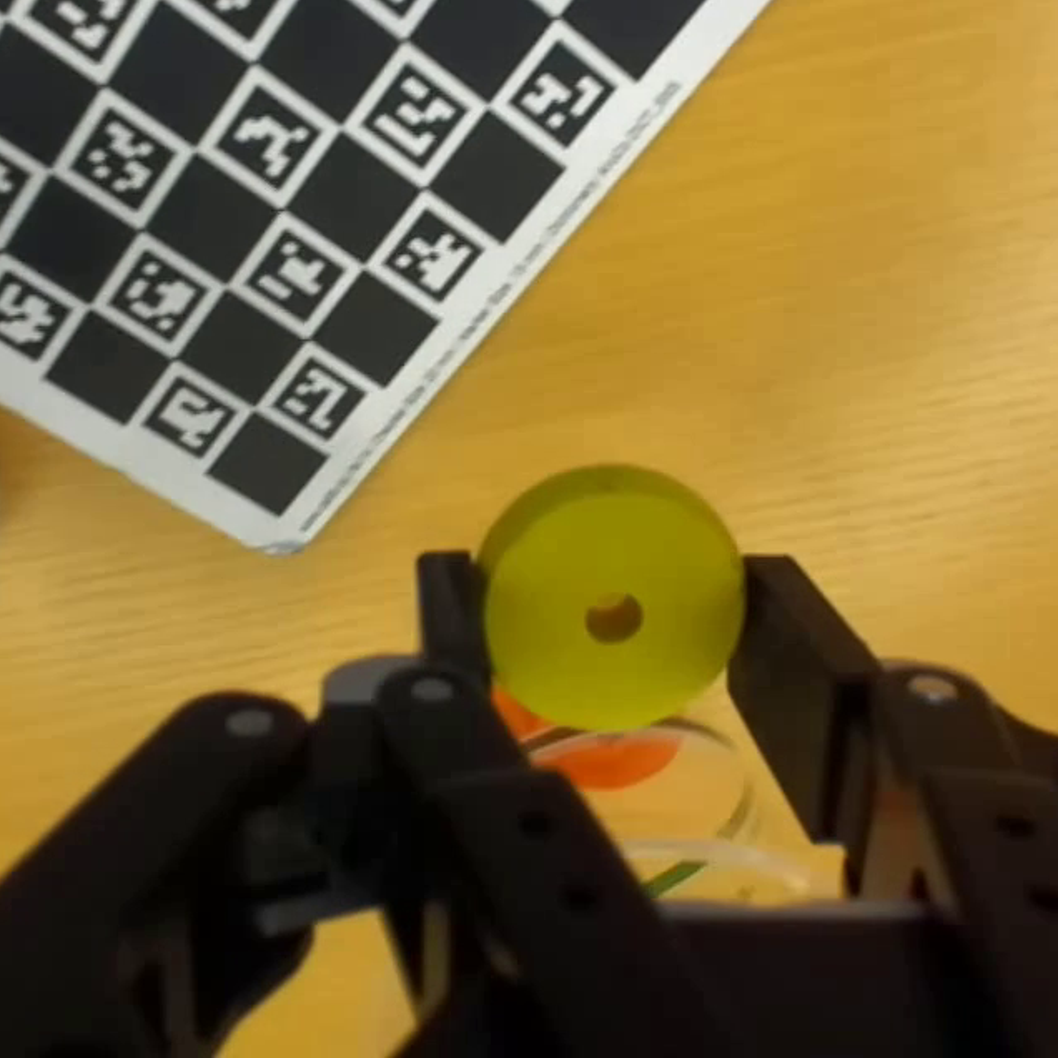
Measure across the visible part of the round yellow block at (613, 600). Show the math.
Real size ≈ 3.7 cm
Edge pixels: (596, 464), (630, 729)
Size in the image = sqrt((630 - 596)^2 + (729 - 464)^2) = 267 px
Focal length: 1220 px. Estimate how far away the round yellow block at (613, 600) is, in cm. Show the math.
Depth = focal length * real size / size in the image = 1220 * 3.7 / 267 = 16.9 cm
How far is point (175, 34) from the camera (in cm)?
22.3
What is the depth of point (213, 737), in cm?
11.5
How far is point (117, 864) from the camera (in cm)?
9.8
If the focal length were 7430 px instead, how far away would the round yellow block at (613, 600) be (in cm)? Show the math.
Depth = focal length * real size / size in the image = 7430 * 3.7 / 267 = 103.0 cm
